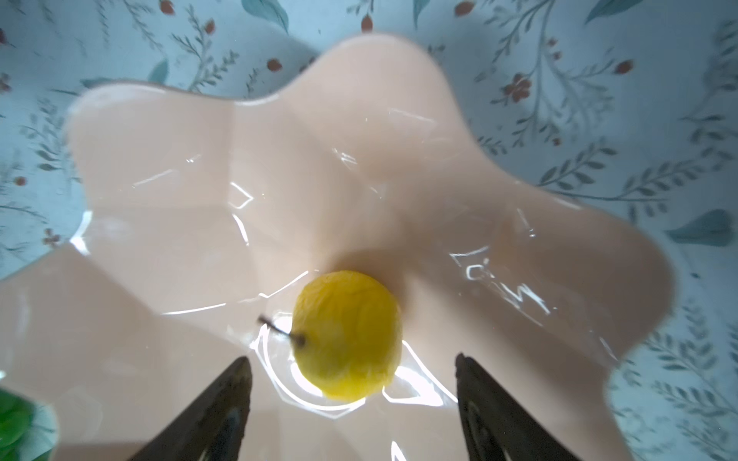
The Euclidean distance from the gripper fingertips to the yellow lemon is 1.3 cm.
